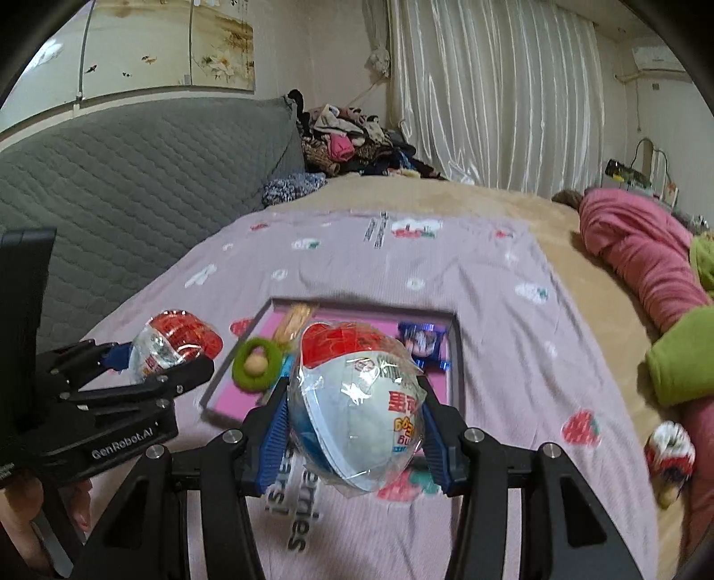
> Please report the distance between the lens and the spot at pixel column 243, row 189. Use cm.
Around 103 centimeters
> Distance of the spot at pixel column 383, row 542 relative to the spot at pixel column 402, row 83, in cm?
Around 272 centimeters
> How far is the spot at pixel column 402, row 83 from me, looking through this camera, in cm?
Around 174 centimeters
> Estimate, in the real 3D scene, the distance from the spot at pixel column 579, row 267 to the spot at pixel column 582, row 405. Use cm.
Around 49 centimeters
> Tell me how far it is between the spot at pixel column 401, row 501 and the spot at pixel column 243, row 189. Use cm.
Around 120 centimeters
> What's the depth to the spot at pixel column 323, row 212, in cm?
Around 87 centimeters
> Please tell me the depth of the spot at pixel column 383, row 542 as seen from the camera. Use cm.
Around 18 centimeters
